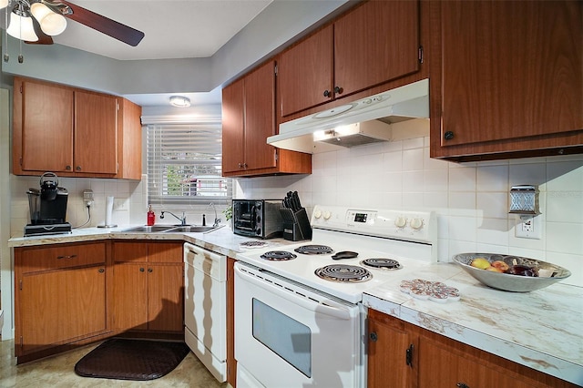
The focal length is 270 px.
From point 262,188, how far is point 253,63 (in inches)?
41.7

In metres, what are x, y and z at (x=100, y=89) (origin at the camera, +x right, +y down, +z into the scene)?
(-1.76, -0.96, 2.46)

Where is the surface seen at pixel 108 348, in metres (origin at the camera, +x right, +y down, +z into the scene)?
(-1.49, 1.26, 2.19)

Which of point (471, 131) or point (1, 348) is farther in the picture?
point (1, 348)

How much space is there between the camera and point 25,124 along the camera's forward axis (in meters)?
2.20

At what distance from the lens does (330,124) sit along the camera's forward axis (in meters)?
1.30

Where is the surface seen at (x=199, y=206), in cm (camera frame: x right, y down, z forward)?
(-100, 13, 288)

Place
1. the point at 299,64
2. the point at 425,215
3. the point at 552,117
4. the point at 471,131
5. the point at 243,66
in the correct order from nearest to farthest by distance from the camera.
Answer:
the point at 552,117 → the point at 471,131 → the point at 425,215 → the point at 299,64 → the point at 243,66

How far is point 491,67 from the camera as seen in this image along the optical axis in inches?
36.4

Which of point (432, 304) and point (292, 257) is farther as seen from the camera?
point (292, 257)

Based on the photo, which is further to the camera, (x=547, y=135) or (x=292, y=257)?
(x=292, y=257)

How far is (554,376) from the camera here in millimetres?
590

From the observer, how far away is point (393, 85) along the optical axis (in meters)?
1.23

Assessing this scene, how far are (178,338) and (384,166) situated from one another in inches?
87.1

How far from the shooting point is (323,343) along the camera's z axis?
1.01 meters

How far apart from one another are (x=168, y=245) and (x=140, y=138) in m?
1.35

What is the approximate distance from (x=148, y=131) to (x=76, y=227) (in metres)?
1.19

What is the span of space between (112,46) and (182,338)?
2590 mm

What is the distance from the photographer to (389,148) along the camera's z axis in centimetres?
156

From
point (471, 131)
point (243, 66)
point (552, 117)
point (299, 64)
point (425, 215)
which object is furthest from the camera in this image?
point (243, 66)

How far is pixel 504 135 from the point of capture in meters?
0.90

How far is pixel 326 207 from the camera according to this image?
181 cm

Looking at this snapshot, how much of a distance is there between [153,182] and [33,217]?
1.00m
